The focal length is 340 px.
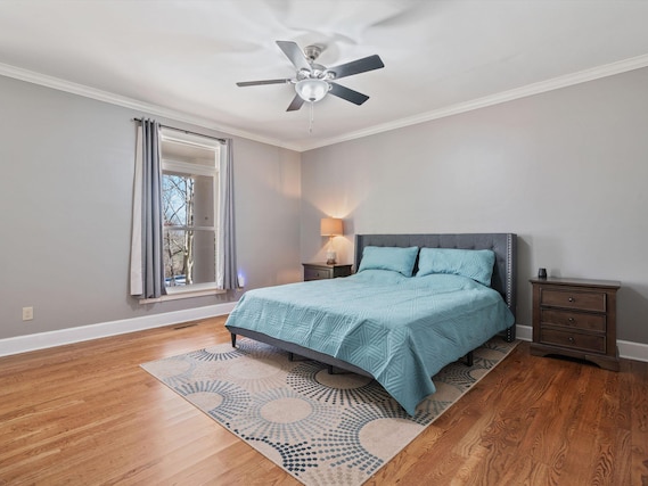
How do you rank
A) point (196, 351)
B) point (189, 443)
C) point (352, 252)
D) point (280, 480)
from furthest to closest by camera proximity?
point (352, 252) > point (196, 351) > point (189, 443) > point (280, 480)

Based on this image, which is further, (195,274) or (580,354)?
(195,274)

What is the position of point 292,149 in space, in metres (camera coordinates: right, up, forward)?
(-0.55, 1.60, 5.90)

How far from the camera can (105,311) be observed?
386 centimetres

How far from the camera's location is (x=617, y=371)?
9.11ft

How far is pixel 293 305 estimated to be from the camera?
113 inches

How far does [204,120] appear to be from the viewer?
15.2 ft

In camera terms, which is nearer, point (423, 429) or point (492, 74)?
point (423, 429)

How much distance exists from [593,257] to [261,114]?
397cm

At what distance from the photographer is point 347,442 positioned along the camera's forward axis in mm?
1837

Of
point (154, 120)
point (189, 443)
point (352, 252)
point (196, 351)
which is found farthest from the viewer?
point (352, 252)

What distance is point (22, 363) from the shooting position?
119 inches

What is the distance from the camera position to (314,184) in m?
5.81

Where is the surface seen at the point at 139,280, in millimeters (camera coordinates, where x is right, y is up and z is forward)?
(-2158, -438, 4020)

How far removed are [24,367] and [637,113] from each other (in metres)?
5.81

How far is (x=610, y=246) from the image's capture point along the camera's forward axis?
3.18 m

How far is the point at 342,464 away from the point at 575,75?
3937 millimetres

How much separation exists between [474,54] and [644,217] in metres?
2.07

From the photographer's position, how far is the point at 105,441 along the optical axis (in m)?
1.86

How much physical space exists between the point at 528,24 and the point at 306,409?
3150 millimetres

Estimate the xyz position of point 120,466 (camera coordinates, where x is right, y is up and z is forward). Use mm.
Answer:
(-982, -1074, 1656)

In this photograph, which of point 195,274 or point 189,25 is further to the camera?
point 195,274

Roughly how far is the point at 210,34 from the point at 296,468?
299 cm
